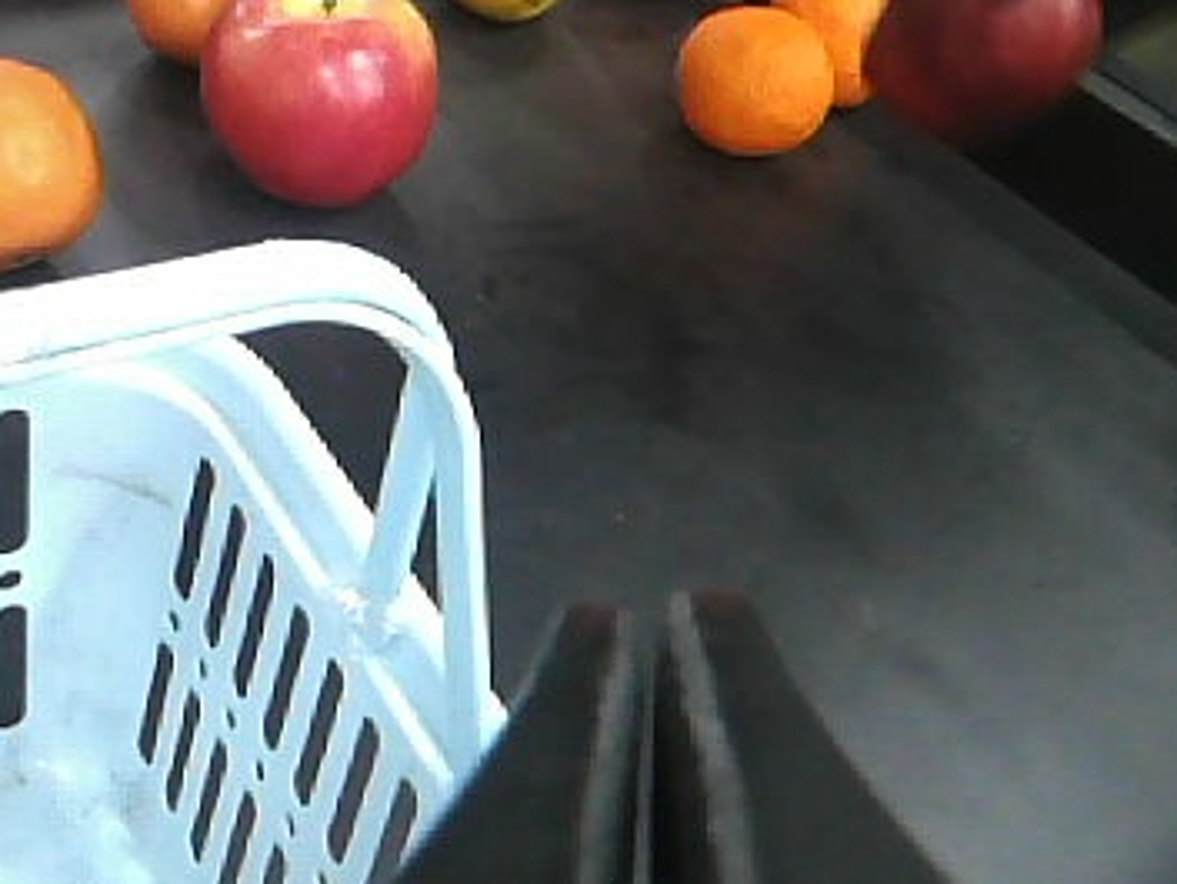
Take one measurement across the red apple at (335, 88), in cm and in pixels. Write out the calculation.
Real span ≈ 9.1 cm
Opposite edges: (201, 88), (435, 88)
Apparent span = 435 - 201 = 234 px
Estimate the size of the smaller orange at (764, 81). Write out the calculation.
Real span ≈ 7.2 cm
Opposite edges: (678, 81), (831, 81)
Apparent span = 831 - 678 = 153 px
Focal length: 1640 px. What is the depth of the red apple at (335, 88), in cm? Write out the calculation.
Depth = focal length · real span / apparent span = 1640 · 9.1 / 234 = 63.8 cm
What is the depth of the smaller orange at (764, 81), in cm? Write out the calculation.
Depth = focal length · real span / apparent span = 1640 · 7.2 / 153 = 77.2 cm
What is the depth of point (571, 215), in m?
0.730
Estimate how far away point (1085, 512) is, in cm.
66.0
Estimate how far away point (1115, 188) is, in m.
0.808
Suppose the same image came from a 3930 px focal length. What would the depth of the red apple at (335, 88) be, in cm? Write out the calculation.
Depth = focal length · real span / apparent span = 3930 · 9.1 / 234 = 152.8 cm
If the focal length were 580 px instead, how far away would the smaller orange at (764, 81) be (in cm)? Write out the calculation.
Depth = focal length · real span / apparent span = 580 · 7.2 / 153 = 27.3 cm
